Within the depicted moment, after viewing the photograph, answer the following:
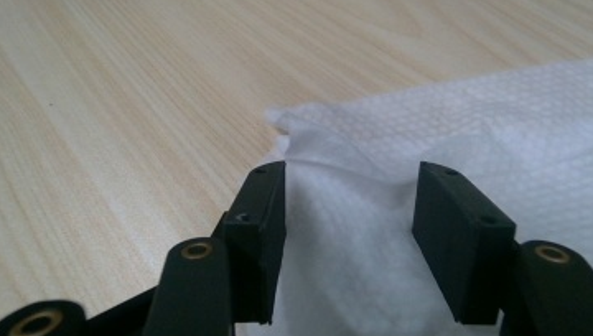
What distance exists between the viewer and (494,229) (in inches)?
2.44

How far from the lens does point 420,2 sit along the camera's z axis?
150 mm

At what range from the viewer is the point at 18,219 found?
12.6cm

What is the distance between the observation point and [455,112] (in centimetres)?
12.4

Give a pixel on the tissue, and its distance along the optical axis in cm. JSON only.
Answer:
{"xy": [494, 155], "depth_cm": 11.4}

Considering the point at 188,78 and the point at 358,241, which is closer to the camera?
the point at 358,241

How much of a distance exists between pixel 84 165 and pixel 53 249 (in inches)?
1.19

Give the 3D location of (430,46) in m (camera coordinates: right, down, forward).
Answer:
(0.053, -0.048, 0.139)

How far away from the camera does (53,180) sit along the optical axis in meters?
0.131

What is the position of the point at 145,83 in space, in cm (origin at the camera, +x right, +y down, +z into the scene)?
(-6.0, -3.4, 14.7)

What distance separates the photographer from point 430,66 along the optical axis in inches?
5.29

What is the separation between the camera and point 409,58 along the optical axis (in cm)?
13.7

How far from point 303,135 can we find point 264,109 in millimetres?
22

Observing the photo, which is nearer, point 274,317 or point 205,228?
point 274,317

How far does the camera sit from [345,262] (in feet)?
0.335

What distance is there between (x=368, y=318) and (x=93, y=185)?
0.103 metres

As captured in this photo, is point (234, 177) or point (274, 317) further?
point (234, 177)

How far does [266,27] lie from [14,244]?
0.121 m
